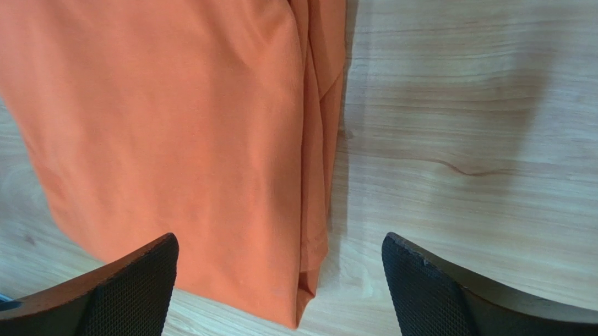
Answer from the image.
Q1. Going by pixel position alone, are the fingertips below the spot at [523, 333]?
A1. no

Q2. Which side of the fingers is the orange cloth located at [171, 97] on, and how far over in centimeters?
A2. 5.8 centimeters to the left

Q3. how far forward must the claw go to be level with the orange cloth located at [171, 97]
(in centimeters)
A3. 7.6 centimeters

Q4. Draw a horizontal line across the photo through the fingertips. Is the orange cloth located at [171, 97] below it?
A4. no

